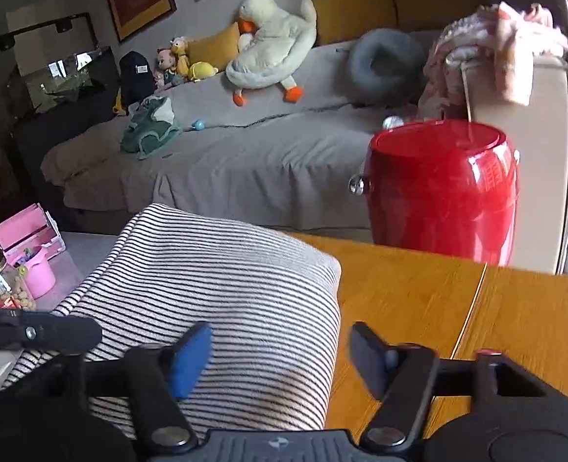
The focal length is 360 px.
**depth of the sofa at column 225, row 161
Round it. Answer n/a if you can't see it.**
In camera coordinates, the sofa at column 225, row 161 has a depth of 120 cm.

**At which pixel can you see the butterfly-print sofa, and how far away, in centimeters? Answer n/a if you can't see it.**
n/a

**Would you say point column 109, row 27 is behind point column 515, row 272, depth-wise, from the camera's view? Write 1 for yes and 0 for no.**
1

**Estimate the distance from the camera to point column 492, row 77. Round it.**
The picture puts point column 492, row 77 at a depth of 60 cm.

